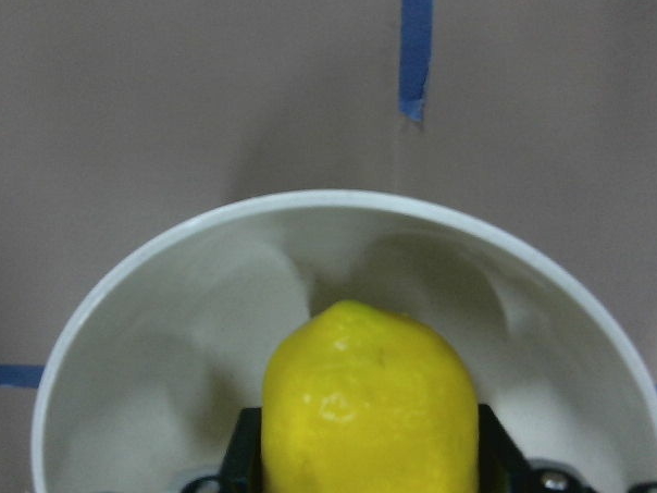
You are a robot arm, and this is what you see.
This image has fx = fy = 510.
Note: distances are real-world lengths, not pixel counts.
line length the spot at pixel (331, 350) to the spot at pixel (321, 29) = 4.0 in
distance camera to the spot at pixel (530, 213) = 6.7 in
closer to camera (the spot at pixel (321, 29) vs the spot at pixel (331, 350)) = the spot at pixel (331, 350)
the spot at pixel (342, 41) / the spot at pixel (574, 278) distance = 4.4 in
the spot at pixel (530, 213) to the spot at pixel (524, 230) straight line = 0.2 in
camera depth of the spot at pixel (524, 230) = 6.8 in
